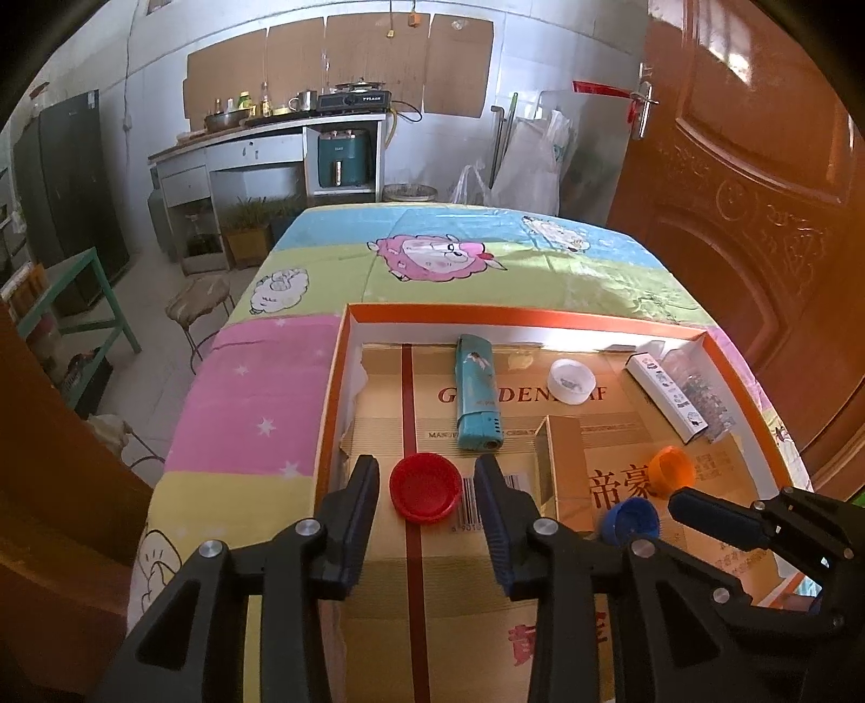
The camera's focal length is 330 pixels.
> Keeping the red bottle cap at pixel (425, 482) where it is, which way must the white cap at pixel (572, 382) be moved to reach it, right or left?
left
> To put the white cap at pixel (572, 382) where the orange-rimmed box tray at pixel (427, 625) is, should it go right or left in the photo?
left
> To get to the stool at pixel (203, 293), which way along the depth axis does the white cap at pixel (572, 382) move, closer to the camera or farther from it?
farther
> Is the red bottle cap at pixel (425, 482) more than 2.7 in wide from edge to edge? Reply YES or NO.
NO
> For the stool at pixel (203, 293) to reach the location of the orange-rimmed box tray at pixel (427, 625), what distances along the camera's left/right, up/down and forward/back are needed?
29.6 in to the right; 14.9 in down; 30.9 in back
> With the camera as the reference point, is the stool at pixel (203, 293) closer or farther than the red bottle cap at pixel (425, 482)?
farther
